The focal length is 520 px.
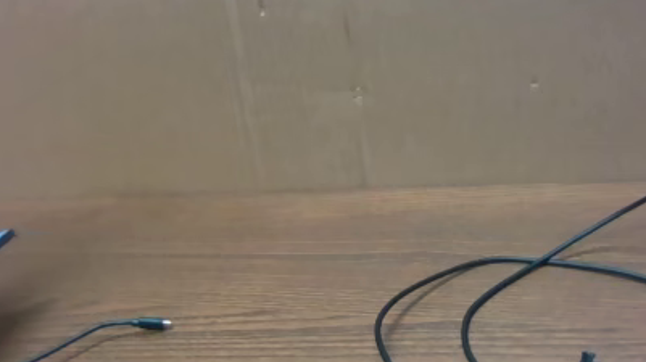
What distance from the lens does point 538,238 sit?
19.10 inches

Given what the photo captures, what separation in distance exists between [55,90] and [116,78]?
109 millimetres

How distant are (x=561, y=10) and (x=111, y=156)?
0.603m

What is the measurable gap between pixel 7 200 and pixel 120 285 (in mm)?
443

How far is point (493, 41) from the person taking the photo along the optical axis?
1.823 ft

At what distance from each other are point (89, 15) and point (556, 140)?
1.940 feet

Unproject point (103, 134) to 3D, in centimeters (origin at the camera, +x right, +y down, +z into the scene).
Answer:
(-31.2, -6.6, 74.5)

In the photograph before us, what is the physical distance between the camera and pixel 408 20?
22.56 inches

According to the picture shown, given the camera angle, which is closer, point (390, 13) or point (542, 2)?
point (542, 2)

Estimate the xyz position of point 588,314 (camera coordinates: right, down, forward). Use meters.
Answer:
(0.195, 0.098, 0.377)

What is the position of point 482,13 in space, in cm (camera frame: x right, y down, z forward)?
(16.4, -17.2, 54.9)

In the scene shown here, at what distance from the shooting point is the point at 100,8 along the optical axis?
0.674 meters

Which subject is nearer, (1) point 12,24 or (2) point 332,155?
(2) point 332,155

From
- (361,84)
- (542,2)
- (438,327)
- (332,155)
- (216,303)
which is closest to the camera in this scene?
(438,327)

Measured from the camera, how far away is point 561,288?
1.346ft

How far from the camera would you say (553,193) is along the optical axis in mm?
565

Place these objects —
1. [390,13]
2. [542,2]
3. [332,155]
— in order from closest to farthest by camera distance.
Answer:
[542,2]
[390,13]
[332,155]

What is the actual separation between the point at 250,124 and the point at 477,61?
0.931 ft

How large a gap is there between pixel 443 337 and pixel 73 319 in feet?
1.104

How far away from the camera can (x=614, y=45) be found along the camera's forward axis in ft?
1.720

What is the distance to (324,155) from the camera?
2.165 ft

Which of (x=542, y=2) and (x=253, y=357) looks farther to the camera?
(x=542, y=2)

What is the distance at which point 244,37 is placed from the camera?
0.633 metres
